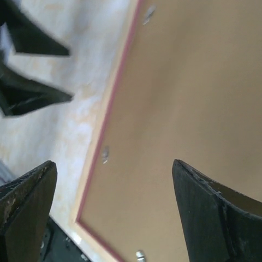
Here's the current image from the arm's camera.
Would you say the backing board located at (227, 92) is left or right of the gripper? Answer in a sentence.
That's right.
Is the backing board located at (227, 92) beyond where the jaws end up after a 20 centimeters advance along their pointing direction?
nope
